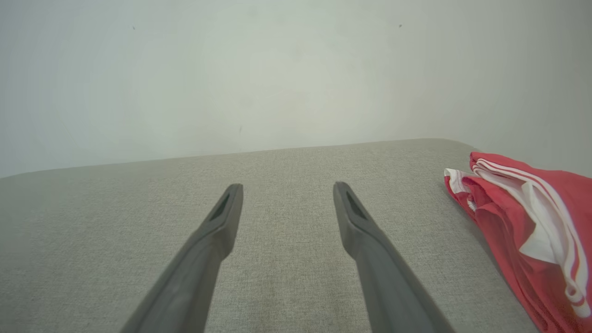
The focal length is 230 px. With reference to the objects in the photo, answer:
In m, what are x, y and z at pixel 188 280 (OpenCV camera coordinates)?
(-0.031, 0.027, 0.064)

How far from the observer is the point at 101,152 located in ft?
2.04

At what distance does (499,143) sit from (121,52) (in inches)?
38.76

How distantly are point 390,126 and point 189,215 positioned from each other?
529 mm

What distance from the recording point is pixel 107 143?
608 mm

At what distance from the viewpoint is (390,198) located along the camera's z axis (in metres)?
0.28

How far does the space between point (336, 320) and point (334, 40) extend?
0.54 meters

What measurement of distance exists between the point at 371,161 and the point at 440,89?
34.6cm

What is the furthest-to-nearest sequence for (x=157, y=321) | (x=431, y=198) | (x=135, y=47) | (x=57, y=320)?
(x=135, y=47) → (x=431, y=198) → (x=57, y=320) → (x=157, y=321)

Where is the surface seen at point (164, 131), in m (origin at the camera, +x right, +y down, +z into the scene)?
(-0.352, -0.140, 0.597)

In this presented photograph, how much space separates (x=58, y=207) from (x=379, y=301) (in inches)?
16.59

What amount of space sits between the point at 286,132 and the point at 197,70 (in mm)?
254

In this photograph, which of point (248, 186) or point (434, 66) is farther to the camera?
point (434, 66)

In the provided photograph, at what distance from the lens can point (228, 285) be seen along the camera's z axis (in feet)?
0.63

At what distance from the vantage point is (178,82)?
53.9cm

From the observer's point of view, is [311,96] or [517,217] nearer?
[517,217]

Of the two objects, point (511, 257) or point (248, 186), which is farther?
point (248, 186)

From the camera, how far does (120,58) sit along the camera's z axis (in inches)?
20.05

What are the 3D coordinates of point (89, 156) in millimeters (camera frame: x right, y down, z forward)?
(-589, -80, 622)

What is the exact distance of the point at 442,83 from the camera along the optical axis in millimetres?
535

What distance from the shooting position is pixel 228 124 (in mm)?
591

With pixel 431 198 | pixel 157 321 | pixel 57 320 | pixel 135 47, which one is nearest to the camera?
pixel 157 321

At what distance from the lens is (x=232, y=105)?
56.7 cm
